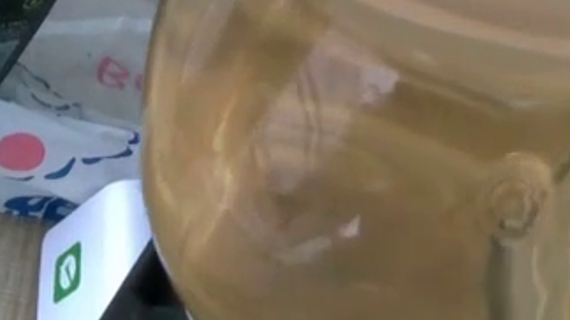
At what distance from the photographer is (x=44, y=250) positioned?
229 mm

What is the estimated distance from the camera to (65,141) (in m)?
0.199

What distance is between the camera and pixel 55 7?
0.304m

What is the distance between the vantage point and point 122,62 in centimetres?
31.9

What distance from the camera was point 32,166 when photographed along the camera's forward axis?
196mm

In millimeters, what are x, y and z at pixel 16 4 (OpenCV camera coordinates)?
(-90, -53, 206)

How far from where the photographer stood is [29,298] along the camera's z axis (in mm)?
226

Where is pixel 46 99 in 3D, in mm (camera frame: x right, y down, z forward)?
(-107, -28, 273)

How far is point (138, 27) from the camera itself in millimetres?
339

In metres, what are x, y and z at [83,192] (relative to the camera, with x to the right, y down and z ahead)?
(-0.071, 0.012, 0.213)

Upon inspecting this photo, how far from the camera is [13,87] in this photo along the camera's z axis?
0.259m

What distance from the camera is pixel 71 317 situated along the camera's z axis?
199 millimetres
